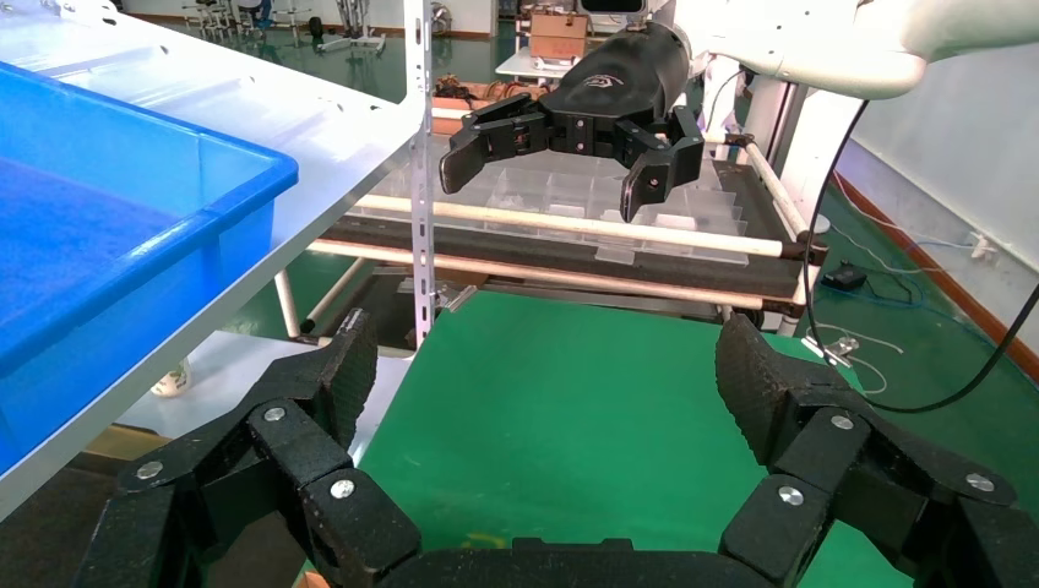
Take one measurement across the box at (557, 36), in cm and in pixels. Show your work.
Real size ≈ 34.1 cm
Edges: (531, 36), (586, 36)
Apparent size = 586 - 531 = 55 px
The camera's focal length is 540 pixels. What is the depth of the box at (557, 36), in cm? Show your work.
Distance = focal length * real size / apparent size = 540 * 34.1 / 55 = 334.8 cm
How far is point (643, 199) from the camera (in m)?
0.278
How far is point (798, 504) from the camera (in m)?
0.085
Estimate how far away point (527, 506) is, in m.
0.523
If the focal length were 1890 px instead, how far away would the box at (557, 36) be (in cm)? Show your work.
Distance = focal length * real size / apparent size = 1890 * 34.1 / 55 = 1171.8 cm
